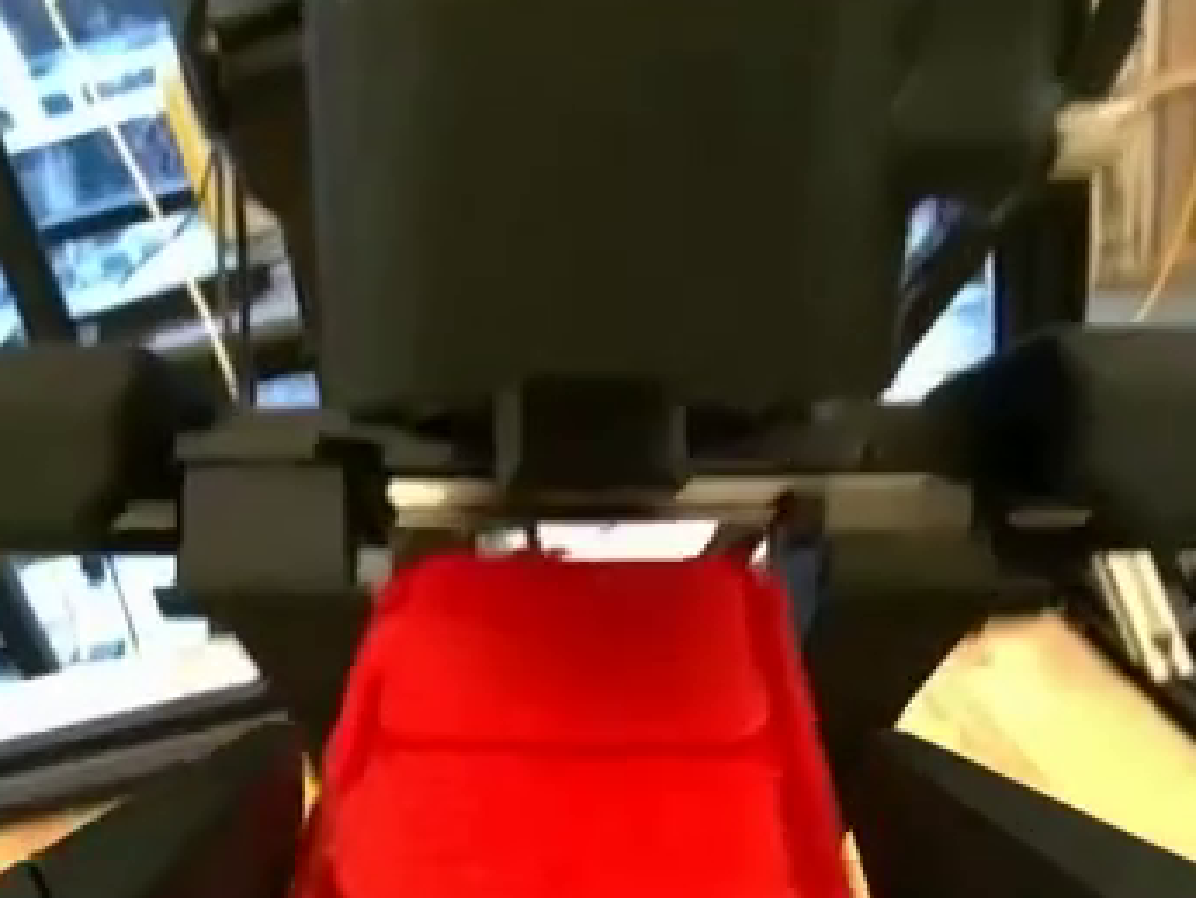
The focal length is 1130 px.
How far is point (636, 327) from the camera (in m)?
0.09
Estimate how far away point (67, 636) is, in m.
2.62
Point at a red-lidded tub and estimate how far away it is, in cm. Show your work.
Position in the image: (566, 813)
Opposite edges: (296, 870), (847, 870)
Span in pixels = 847 - 296 = 551 px
True span ≈ 4.6 cm
Distance from the camera = focal length * true span / span in pixels = 1130 * 4.6 / 551 = 9.4 cm
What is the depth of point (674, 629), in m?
0.11
